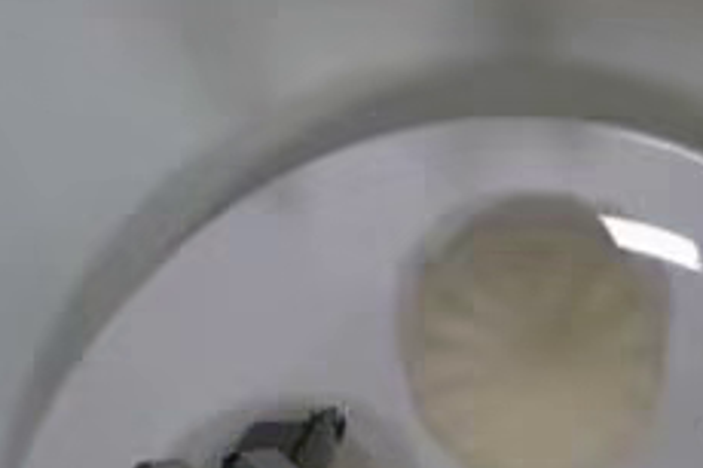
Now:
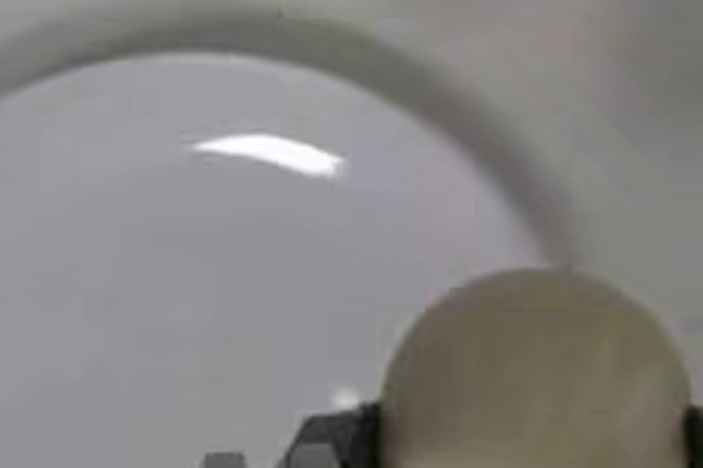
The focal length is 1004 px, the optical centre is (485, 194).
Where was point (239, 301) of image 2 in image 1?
[512, 421]
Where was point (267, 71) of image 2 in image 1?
[465, 132]
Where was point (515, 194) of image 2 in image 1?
out of view
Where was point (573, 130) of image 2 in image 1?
out of view
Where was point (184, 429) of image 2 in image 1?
out of view
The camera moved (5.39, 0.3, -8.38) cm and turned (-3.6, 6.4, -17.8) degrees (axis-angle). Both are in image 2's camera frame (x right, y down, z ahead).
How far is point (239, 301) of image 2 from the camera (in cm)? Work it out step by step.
In image 1: (512, 421)
Lens distortion: small
Corrected for the turn = (512, 421) rotated by (3.6, -6.4, 17.8) degrees = (341, 338)
Shift in x = 341 − 239 = 102 px
Pixels from centre = 341 − 485 = -144 px
Depth = (focal length × move right − pixels from centre × move ahead) ÷ shift = (1004 × 5.39 − (-144) × (-8.38)) ÷ 102 = (5411.56 − 1206.72) ÷ 102 = 4204.84 ÷ 102 = 41.2 cm
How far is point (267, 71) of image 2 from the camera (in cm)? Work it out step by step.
In image 1: (465, 132)
Lens distortion: small
Corrected for the turn = (465, 132) rotated by (3.6, -6.4, 17.8) degrees = (384, 48)
Shift in x = 384 − 267 = 117 px
Pixels from centre = 384 − 485 = -101 px
Depth = (focal length × move right − pixels from centre × move ahead) ÷ shift = (1004 × 5.39 − (-101) × (-8.38)) ÷ 117 = (5411.56 − 846.38) ÷ 117 = 4565.18 ÷ 117 = 39.0 cm
